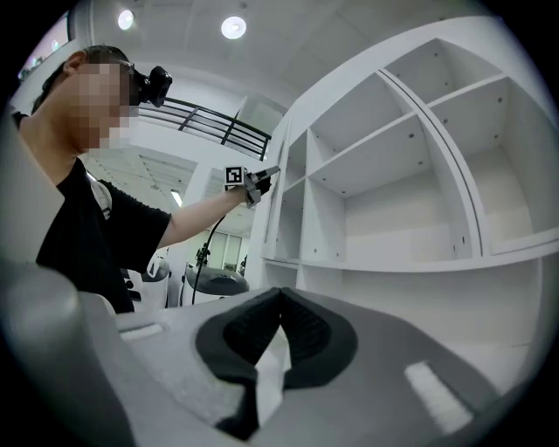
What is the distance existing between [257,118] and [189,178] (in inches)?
100.02

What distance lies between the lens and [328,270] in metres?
0.461

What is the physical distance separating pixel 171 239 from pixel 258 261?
1.035 metres

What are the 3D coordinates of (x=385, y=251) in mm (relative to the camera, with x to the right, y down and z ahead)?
(371, 102, 388)

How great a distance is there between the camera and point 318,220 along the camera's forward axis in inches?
18.67

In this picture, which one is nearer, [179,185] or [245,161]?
[245,161]

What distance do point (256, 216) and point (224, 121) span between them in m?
2.120

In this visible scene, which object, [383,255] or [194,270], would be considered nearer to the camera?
[383,255]

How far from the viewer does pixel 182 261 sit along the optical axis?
1353mm

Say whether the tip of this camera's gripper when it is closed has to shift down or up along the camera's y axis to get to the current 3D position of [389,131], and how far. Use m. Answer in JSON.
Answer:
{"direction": "up", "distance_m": 0.282}

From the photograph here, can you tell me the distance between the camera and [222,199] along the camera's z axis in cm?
43.3

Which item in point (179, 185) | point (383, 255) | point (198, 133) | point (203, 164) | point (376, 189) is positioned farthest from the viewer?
point (179, 185)

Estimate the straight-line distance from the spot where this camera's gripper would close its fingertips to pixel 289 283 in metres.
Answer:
0.633

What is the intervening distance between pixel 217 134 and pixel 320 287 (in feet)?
9.179

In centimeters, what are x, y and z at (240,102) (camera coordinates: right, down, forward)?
(-101.4, -307.5, 259.4)

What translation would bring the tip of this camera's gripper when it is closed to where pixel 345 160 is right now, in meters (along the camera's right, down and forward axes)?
(0.212, -0.251, 0.263)

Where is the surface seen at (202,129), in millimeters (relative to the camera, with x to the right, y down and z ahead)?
(-1391, -1663, 1854)

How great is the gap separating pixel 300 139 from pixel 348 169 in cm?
39.7

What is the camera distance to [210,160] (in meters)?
1.677

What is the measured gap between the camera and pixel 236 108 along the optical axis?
2.508 m

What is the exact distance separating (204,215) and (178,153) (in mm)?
1845

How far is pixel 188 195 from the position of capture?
4.822 ft

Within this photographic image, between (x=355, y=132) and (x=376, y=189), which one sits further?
(x=355, y=132)

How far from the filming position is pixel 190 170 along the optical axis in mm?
2186

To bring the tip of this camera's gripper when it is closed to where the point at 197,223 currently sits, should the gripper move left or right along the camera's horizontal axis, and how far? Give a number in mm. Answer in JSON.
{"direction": "left", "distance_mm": 270}

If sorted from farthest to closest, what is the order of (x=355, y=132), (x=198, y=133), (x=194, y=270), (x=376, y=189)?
(x=198, y=133)
(x=194, y=270)
(x=355, y=132)
(x=376, y=189)

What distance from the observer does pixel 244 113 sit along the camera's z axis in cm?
302.1
